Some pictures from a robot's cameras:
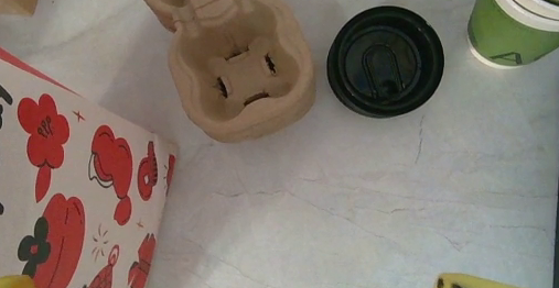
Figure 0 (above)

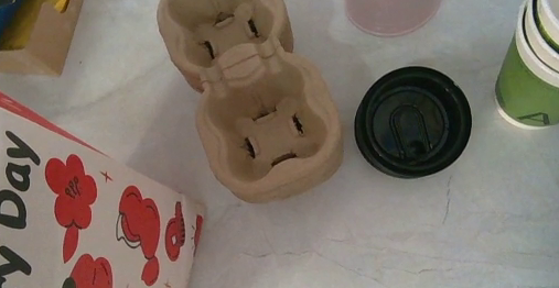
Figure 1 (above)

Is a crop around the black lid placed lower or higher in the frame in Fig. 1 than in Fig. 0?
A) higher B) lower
B
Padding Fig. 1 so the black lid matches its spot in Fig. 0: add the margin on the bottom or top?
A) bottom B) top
A
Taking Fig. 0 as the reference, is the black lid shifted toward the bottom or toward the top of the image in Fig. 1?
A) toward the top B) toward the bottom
B
